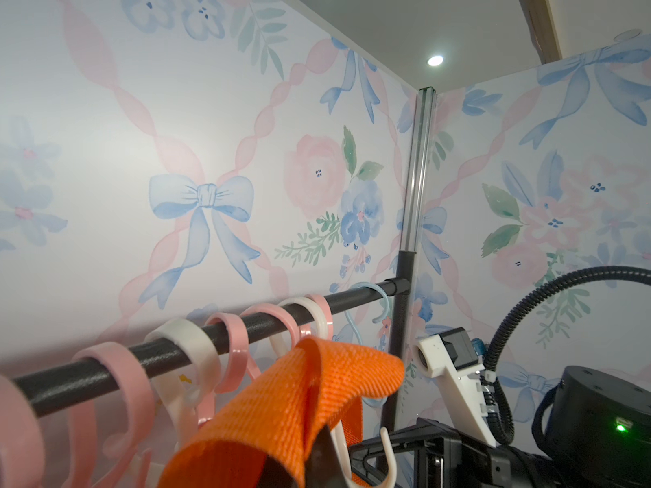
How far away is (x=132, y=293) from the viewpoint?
30.1cm

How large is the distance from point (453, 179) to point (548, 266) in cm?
24.4

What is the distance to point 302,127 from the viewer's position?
458 mm

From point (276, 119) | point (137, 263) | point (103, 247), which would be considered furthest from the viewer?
point (276, 119)

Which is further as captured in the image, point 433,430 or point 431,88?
point 431,88

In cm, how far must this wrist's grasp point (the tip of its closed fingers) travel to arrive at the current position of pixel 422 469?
19.7

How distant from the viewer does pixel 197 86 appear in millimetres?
331

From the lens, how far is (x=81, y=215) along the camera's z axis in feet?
0.853

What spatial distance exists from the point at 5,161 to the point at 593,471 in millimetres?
514

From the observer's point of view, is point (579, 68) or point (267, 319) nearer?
point (267, 319)

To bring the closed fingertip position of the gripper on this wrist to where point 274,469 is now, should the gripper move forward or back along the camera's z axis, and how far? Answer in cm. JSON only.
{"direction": "back", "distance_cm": 3.3}

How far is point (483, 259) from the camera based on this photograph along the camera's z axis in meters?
0.630

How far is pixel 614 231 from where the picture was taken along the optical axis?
49.7 cm

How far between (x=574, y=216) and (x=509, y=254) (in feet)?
0.379

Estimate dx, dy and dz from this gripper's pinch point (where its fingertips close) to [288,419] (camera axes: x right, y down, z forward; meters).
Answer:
(-0.002, -0.006, -0.019)

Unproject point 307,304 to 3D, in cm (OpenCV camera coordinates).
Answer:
(-1.4, 4.2, 19.8)

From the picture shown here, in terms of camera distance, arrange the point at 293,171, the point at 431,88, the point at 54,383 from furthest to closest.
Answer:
1. the point at 431,88
2. the point at 293,171
3. the point at 54,383

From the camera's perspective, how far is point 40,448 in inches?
3.12

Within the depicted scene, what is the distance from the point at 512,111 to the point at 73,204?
2.414 ft

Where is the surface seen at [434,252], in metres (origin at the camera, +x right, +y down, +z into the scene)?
(0.265, 0.021, 0.700)

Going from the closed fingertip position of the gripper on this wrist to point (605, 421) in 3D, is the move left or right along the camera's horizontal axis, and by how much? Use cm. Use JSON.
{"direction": "right", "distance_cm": 19.6}

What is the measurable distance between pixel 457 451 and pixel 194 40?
1.561 feet

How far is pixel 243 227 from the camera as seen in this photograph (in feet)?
1.312

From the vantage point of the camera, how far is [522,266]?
583 mm

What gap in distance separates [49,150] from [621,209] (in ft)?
2.565

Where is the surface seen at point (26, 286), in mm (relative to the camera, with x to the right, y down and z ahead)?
(-285, 38, 234)

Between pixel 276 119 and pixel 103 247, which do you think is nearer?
pixel 103 247
